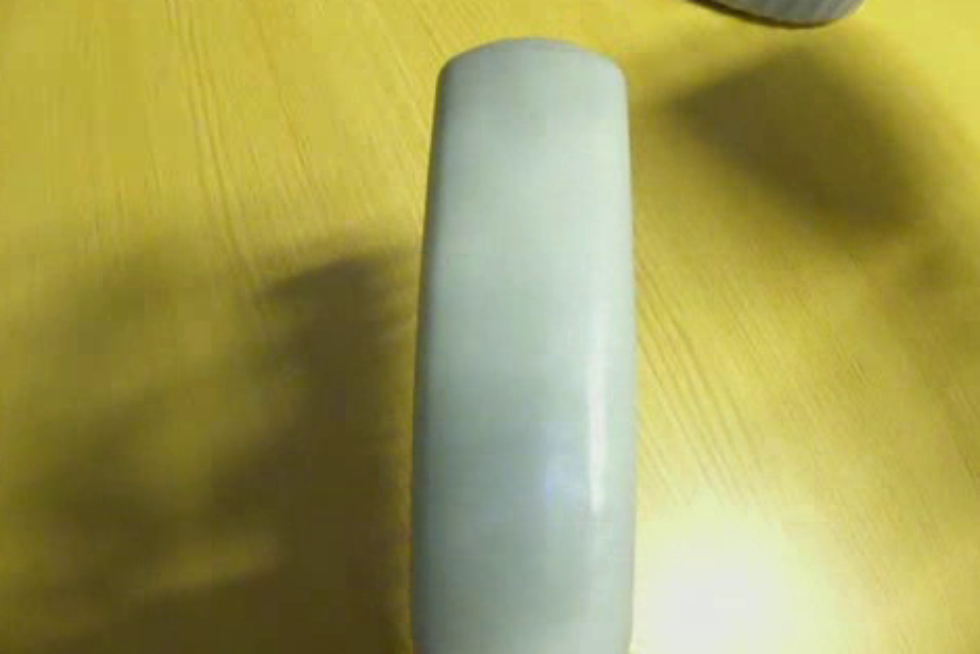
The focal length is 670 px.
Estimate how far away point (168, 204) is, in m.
0.236
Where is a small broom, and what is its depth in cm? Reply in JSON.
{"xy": [522, 382], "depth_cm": 10.6}
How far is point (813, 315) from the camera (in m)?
0.256
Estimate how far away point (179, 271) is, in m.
0.231
